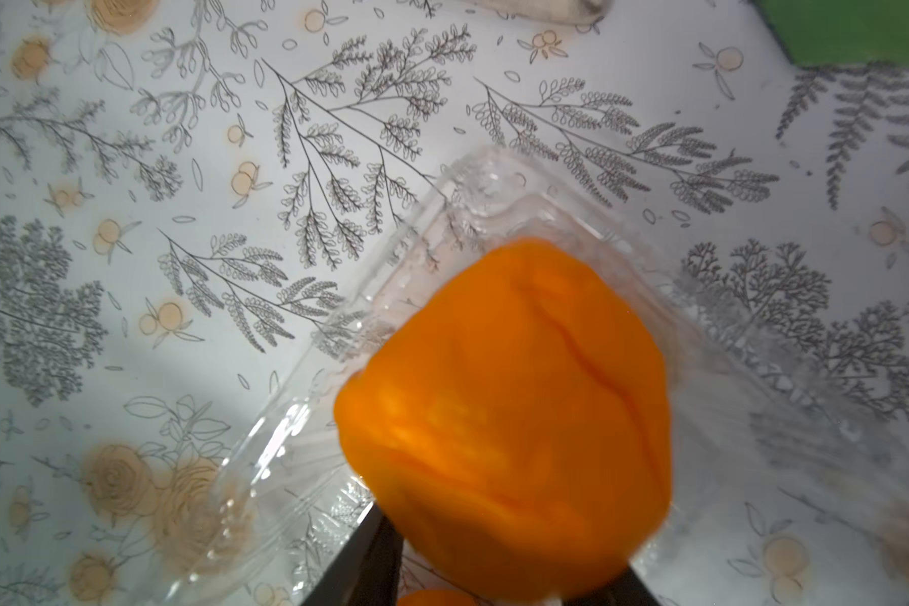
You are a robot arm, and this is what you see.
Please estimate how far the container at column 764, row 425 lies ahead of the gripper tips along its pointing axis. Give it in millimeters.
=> Roughly 22 mm.
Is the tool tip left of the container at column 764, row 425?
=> yes
